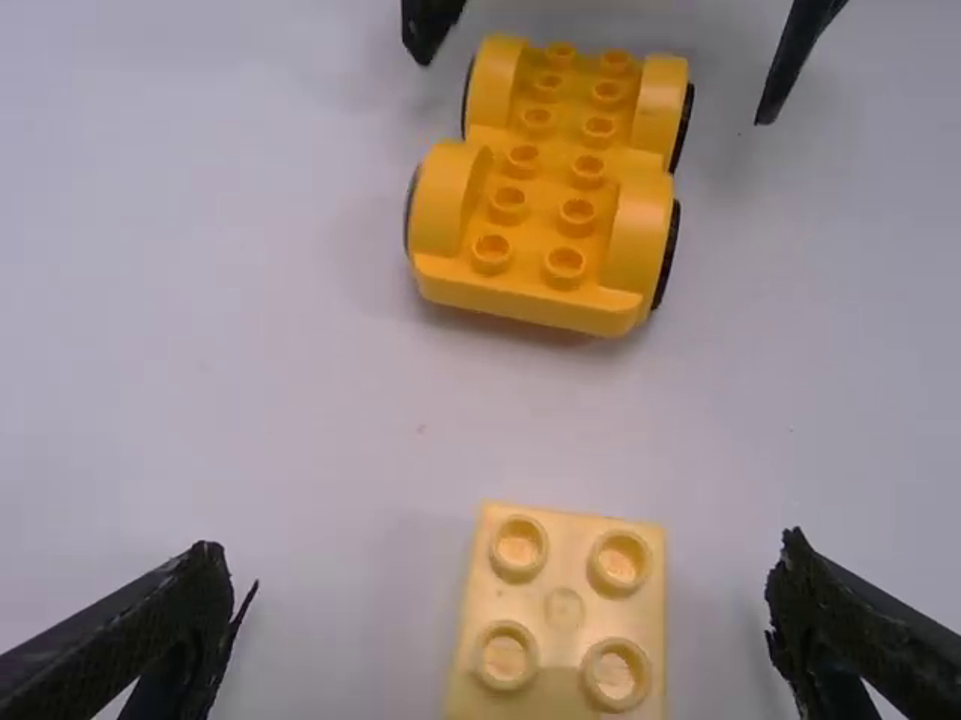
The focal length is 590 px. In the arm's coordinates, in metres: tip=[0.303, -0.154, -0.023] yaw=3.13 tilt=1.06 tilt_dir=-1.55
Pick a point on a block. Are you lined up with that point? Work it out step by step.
Block: at (563, 606)
Going straight down, the gripper lands at: (496, 578)
Gap right in the picture ≈ 0.011 m
Gap up in the picture ≈ -0.005 m
Picture right, in the arm's axes = (cos(yaw), sin(yaw)) = (cos(3.13), sin(3.13)) = (-1.000, 0.012)
Picture up, in the arm's axes = (-sin(yaw), cos(yaw)) = (-0.012, -1.000)
Move = gap right * picture right + gap up * picture up = 0.011 * (-1.000, 0.012) + (-0.005) * (-0.012, -1.000) = (-0.011, 0.005) m
Goal = tip + move = (0.303, -0.154) + (-0.011, 0.005) = (0.292, -0.149) m
Length of the move = sqrt((-0.011)^2 + 0.005^2) = 0.012 m
Lined up (within 0.02 m)? 0.012 < 0.02, so yes
